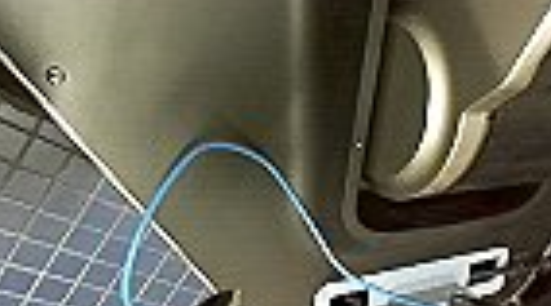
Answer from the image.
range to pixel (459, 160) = 18.6 cm.
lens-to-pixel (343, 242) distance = 27.7 cm.
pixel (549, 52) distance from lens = 14.4 cm.
